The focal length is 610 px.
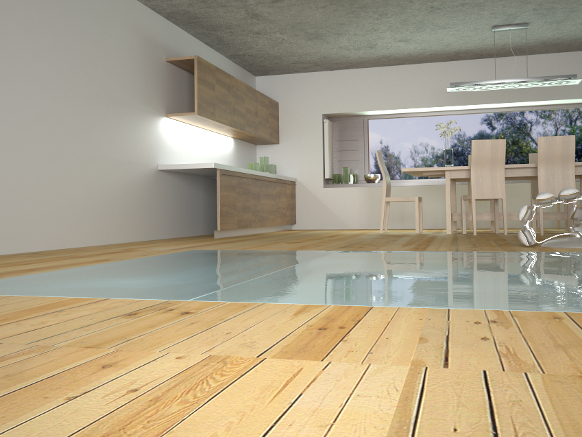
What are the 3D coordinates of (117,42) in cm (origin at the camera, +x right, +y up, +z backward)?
(-166, 168, -573)

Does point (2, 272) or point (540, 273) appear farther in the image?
point (2, 272)

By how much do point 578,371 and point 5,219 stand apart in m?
4.15

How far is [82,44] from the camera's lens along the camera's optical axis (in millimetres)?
5195

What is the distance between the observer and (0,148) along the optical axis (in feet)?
14.0

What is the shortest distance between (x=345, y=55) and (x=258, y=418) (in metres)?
8.01

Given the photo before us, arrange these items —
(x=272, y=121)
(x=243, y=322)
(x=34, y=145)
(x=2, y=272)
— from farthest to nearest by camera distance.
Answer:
(x=272, y=121)
(x=34, y=145)
(x=2, y=272)
(x=243, y=322)

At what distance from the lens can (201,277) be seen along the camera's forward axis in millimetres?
2618

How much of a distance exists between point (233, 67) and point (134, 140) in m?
3.09

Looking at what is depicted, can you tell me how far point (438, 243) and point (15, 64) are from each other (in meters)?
3.54

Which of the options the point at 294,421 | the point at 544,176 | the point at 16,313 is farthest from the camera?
the point at 544,176

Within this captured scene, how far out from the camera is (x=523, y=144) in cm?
897

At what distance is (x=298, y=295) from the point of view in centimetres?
203

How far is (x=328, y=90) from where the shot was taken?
9.32m

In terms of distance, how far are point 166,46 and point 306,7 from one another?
5.32 feet

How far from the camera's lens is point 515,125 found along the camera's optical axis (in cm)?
900

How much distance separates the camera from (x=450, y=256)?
363cm

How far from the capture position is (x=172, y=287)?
229 cm

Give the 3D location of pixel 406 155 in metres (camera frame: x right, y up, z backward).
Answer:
(1.80, 0.98, -9.43)

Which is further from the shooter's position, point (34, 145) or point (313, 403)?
point (34, 145)

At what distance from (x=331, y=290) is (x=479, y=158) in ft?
15.8

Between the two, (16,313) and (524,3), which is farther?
(524,3)

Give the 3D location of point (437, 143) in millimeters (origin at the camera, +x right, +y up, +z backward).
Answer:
(2254, 1149, -9303)
